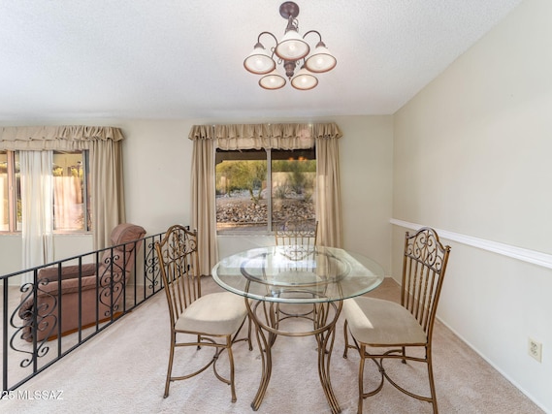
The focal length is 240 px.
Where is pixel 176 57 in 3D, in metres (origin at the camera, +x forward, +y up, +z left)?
(2.10, 1.30, 0.86)

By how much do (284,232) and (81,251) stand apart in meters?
3.15

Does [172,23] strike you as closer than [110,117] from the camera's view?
Yes

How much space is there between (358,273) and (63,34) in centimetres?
280

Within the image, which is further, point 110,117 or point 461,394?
point 110,117

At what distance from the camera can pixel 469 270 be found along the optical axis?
1.87 meters

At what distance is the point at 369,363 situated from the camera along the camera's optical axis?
67.6 inches

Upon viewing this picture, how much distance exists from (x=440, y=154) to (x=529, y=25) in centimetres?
105

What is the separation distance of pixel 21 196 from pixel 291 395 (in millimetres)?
4757

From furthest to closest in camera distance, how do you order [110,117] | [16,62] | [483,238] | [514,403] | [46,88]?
1. [110,117]
2. [46,88]
3. [16,62]
4. [483,238]
5. [514,403]

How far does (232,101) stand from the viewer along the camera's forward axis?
3.00 meters

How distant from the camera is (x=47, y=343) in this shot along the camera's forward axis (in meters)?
2.26

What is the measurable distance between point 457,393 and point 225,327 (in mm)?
1503

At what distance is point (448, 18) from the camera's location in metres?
1.54

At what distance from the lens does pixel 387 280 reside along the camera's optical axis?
130 inches

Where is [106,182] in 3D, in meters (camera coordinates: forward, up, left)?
(3.59, 0.35, 2.46)

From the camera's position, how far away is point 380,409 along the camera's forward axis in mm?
1326

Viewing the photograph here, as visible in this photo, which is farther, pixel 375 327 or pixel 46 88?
pixel 46 88

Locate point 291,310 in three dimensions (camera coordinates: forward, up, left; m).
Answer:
(2.52, -1.12, -0.18)

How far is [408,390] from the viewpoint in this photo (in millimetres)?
1452

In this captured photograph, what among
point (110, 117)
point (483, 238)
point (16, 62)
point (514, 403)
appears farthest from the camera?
point (110, 117)

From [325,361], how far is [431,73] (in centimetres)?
275

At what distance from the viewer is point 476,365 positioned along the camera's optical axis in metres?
1.62
